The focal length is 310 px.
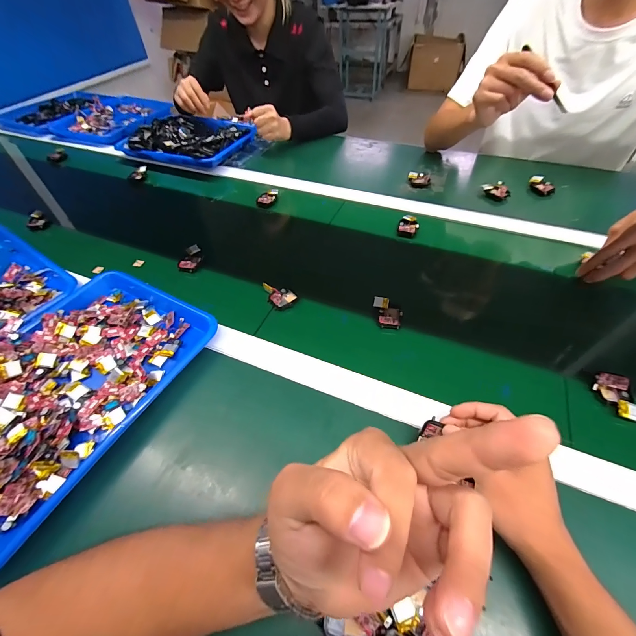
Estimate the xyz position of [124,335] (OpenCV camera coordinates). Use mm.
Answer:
(-271, 24, 430)

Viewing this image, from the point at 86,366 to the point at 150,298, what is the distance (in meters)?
0.129

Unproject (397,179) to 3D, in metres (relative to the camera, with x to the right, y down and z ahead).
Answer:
(0.211, -0.367, 0.812)

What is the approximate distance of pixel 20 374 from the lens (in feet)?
1.298

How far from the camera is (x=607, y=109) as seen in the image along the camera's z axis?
616 mm

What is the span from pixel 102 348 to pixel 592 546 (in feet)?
1.964

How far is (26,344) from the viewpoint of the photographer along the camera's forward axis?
1.334 ft

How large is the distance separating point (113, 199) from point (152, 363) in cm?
110.6

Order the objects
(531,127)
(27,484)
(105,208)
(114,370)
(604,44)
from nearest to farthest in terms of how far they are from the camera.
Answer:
(27,484) → (114,370) → (604,44) → (531,127) → (105,208)

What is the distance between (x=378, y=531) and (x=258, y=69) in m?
1.151

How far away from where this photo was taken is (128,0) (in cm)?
153.9

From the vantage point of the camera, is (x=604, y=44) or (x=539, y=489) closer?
(x=539, y=489)

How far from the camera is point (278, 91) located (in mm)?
944

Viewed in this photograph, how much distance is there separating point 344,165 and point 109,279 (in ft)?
2.177

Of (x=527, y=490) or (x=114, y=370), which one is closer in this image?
(x=527, y=490)

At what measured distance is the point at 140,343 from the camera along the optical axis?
42.5 centimetres

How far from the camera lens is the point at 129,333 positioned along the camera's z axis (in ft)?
1.416

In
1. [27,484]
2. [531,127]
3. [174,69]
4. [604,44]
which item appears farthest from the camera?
[174,69]

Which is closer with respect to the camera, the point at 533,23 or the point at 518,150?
the point at 533,23

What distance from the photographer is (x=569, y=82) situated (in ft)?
2.031

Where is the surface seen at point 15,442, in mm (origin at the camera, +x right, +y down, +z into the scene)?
(-331, 136, 335)

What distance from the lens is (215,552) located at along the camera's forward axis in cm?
18.3

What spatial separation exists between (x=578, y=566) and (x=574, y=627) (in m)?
0.039
